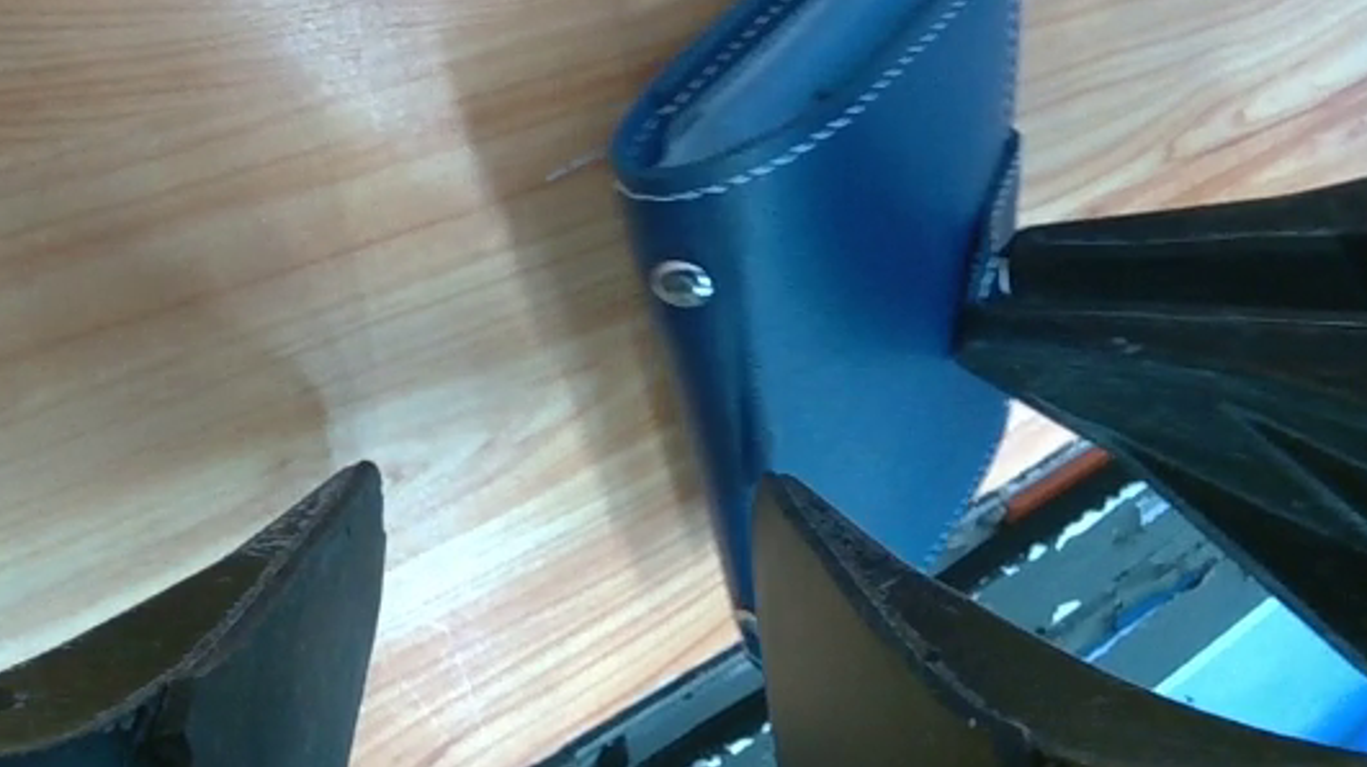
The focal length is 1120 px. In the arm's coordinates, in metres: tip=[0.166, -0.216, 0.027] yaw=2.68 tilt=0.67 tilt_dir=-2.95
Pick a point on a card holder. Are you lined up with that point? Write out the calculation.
Card holder: at (817, 142)
Going straight down, the gripper lands at: (489, 423)
Offset right in the image ≈ 0.026 m
Offset up in the image ≈ 0.047 m
Image right, in the arm's axes = (cos(yaw), sin(yaw)) = (cos(2.68), sin(2.68)) = (-0.895, 0.445)
Image up, in the arm's axes = (-sin(yaw), cos(yaw)) = (-0.445, -0.895)
Move = offset right · image right + offset up · image up = 0.026 · (-0.895, 0.445) + 0.047 · (-0.445, -0.895) = (-0.044, -0.030) m
Goal = tip + move = (0.166, -0.216) + (-0.044, -0.030) = (0.122, -0.246) m
Distance to move = √((-0.044)² + (-0.030)²) = 0.053 m
Lined up (within 0.02 m)? 0.053 ≥ 0.02, so no
